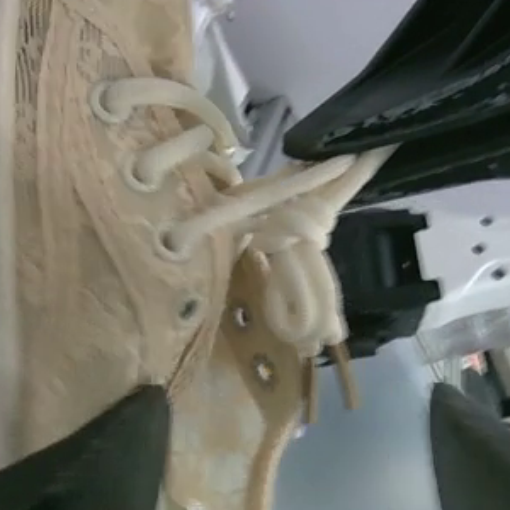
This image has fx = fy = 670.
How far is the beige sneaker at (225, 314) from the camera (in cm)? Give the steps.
Real size ≈ 6.7 cm
Opposite edges: (21, 314), (339, 314)
Size in the image = 339 - 21 = 318 px
Distance = focal length · real size / size in the image = 670 · 6.7 / 318 = 14.1 cm
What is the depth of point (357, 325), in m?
0.403
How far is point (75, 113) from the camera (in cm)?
13.1
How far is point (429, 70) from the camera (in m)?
0.149
